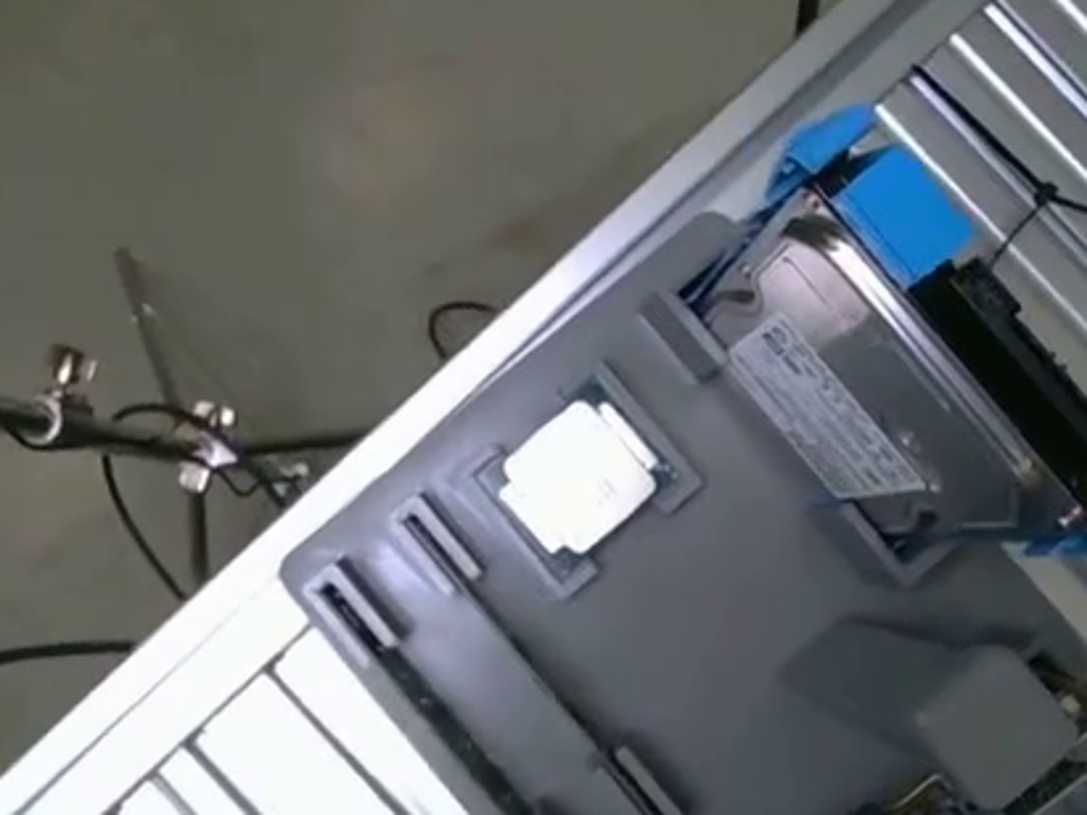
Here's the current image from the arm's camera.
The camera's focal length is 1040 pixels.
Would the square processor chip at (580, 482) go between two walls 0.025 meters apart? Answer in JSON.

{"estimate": false}

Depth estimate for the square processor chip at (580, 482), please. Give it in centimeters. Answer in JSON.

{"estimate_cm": 35.8}

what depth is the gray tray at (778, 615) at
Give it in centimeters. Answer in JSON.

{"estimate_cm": 36.9}

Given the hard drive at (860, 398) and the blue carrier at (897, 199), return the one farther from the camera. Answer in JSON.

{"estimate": "hard drive"}

